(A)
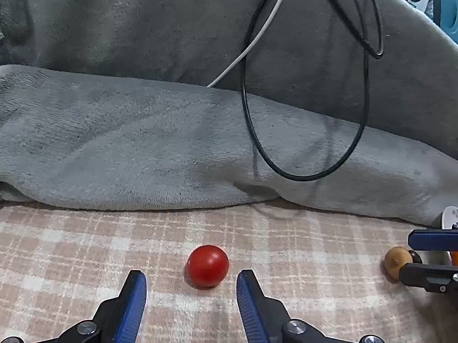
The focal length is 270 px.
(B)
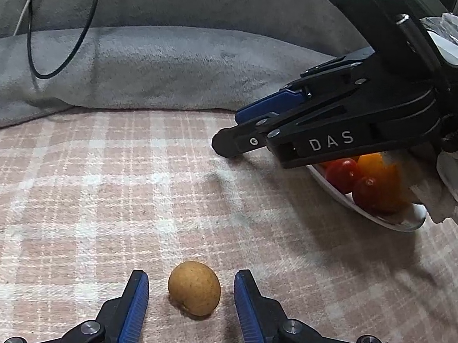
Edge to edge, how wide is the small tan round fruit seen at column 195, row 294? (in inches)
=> roughly 1.1 in
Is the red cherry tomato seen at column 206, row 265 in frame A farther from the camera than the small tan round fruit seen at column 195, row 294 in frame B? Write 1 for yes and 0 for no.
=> 1
